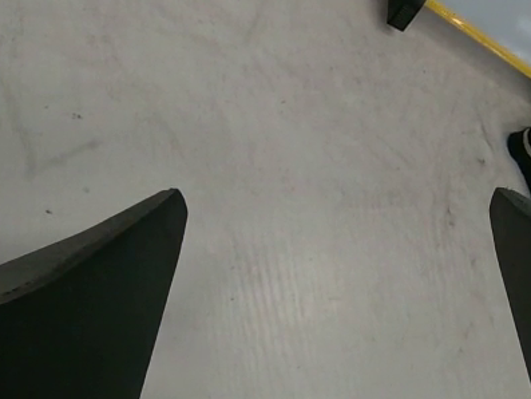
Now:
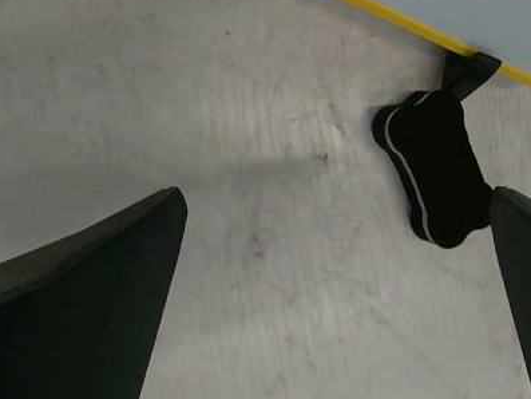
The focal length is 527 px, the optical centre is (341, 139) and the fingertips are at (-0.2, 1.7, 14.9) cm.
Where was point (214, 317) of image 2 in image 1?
[428, 267]
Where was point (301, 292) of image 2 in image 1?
[479, 256]
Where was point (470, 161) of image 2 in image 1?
out of view
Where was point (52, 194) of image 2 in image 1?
[330, 156]
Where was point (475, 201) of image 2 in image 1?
out of view
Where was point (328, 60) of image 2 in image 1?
[478, 99]
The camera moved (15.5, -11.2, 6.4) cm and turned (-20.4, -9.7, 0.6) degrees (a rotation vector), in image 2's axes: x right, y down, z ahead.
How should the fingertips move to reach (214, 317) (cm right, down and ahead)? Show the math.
In image 1: (428, 267)
Lens distortion: small
Corrected for the turn = (428, 267) rotated by (20.4, 9.7, -0.6) degrees = (521, 76)
Disparity in x = 521 − 214 = 307 px
Pixels from centre = 521 − 341 = 180 px
Depth = (focal length × move right − pixels from centre × move ahead) / disparity = (527 × 15.5 − 180 × 6.4) / 307 = (8168.5 − 1152) / 307 = 7016.5 / 307 = 22.9 cm
Right of the camera = (x − centre x) × depth / focal length = (214 − 341) × 22.9 / 527 = -5.5 cm
Down from the camera = (y − centre y) × depth / focal length = (317 − 139) × 22.9 / 527 = 7.7 cm
Offset = (right, down, depth) − fingertips = (-5.5, 7.7, 22.9) − (-0.2, 1.7, 14.9) = (-5.3, 6.0, 8.0) cm
Between the fingers? no
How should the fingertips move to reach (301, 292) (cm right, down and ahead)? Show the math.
In image 1: (479, 256)
Lens distortion: small
Corrected for the turn = (479, 256) rotated by (20.4, 9.7, -0.6) degrees = (578, 65)
Disparity in x = 578 − 301 = 277 px
Pixels from centre = 578 − 341 = 237 px
Depth = (focal length × move right − pixels from centre × move ahead) / disparity = (527 × 15.5 − 237 × 6.4) / 277 = (8168.5 − 1516.8) / 277 = 6651.7 / 277 = 24.0 cm
Right of the camera = (x − centre x) × depth / focal length = (301 − 341) × 24.0 / 527 = -1.8 cm
Down from the camera = (y − centre y) × depth / focal length = (292 − 139) × 24.0 / 527 = 7.0 cm
Offset = (right, down, depth) − fingertips = (-1.8, 7.0, 24.0) − (-0.2, 1.7, 14.9) = (-1.6, 5.3, 9.1) cm
Between the fingers? no
